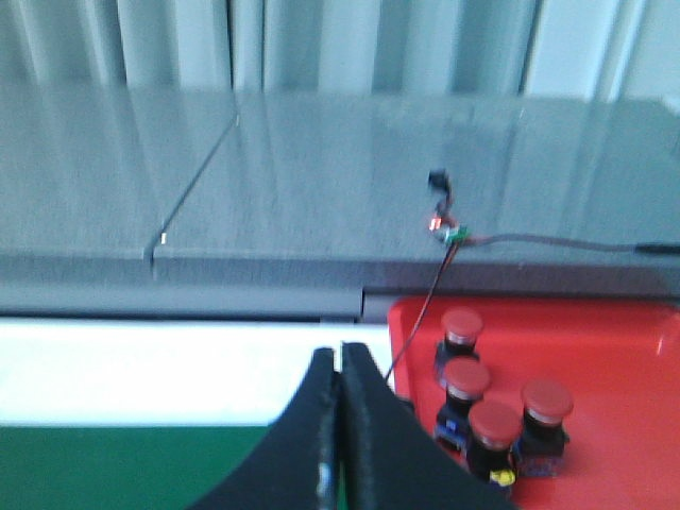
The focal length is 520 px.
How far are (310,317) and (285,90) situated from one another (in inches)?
25.00

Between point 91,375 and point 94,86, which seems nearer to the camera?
point 91,375

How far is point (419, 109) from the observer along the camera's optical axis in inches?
38.48

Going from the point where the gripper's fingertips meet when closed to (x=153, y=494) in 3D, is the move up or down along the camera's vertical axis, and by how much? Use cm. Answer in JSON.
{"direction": "down", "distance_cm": 13.0}

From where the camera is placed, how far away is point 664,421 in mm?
486

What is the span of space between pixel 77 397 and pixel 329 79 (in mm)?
813

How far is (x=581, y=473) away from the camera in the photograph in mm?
438

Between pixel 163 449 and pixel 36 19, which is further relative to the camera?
pixel 36 19

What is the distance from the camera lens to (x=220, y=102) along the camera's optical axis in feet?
3.257

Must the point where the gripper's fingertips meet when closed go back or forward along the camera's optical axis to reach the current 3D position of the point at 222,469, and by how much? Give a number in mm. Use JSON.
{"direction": "forward", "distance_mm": 237}

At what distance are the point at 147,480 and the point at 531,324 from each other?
0.414 meters

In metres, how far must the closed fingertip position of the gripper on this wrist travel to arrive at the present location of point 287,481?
0.052

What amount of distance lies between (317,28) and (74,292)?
0.729 m

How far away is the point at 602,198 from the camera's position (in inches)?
26.14

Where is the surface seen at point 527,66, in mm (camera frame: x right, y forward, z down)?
(387, 1069, -357)

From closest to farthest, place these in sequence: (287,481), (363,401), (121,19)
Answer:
(287,481) → (363,401) → (121,19)

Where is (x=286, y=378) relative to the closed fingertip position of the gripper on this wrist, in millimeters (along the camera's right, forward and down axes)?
(-53, 409, 104)

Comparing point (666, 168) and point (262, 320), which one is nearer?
point (262, 320)

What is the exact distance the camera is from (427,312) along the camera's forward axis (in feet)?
1.879

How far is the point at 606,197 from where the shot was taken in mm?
667

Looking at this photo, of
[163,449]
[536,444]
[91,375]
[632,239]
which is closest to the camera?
[163,449]

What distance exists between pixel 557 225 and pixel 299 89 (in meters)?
0.677

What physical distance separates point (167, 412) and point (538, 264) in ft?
1.273

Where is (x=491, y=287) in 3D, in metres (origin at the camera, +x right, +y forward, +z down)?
(0.163, 0.553, 0.047)

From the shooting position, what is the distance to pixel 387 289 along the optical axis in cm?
57.8

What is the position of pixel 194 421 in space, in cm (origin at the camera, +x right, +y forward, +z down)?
(-12.8, 47.6, 16.2)

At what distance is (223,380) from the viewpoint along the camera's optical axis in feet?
1.708
